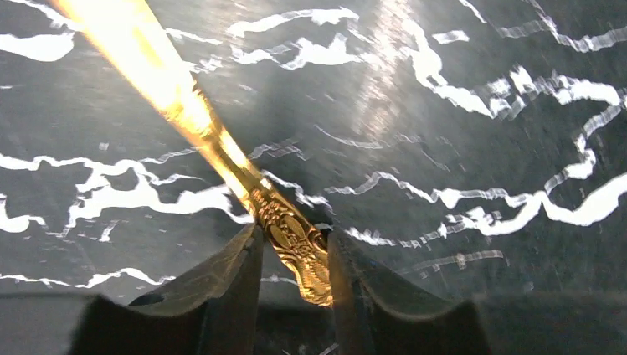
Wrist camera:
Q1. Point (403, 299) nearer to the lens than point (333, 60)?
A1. Yes

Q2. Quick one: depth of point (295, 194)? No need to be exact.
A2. Approx. 15 centimeters

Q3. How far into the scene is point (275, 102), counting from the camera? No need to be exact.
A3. Approx. 14 centimeters

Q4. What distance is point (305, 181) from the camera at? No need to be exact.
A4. Approx. 15 centimeters

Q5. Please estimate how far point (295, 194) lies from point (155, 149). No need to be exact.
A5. Approx. 6 centimeters

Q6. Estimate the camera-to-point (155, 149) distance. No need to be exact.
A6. Approx. 14 centimeters

